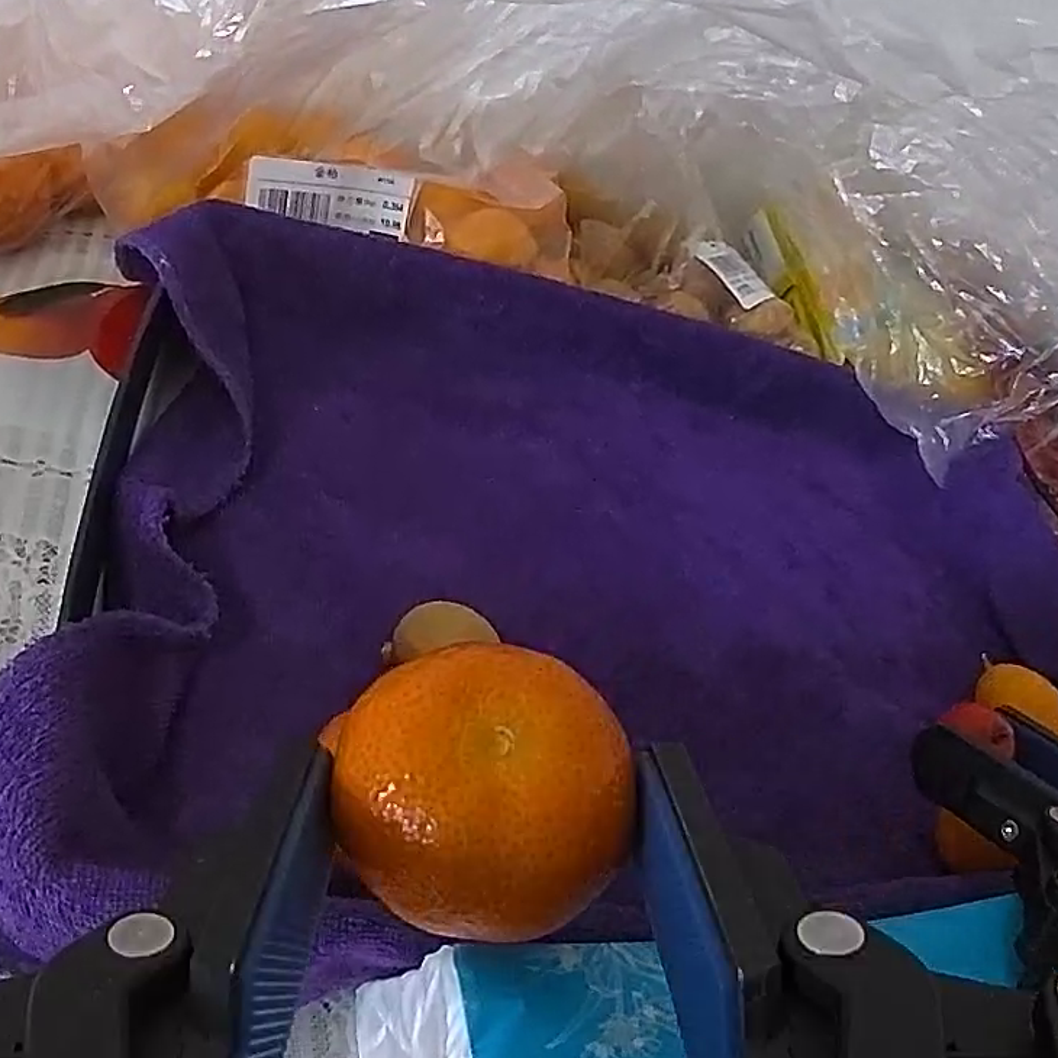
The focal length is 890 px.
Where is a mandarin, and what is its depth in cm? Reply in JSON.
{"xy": [484, 790], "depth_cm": 10.3}
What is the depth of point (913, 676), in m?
0.27
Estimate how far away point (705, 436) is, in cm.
31.5
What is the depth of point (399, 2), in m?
0.15
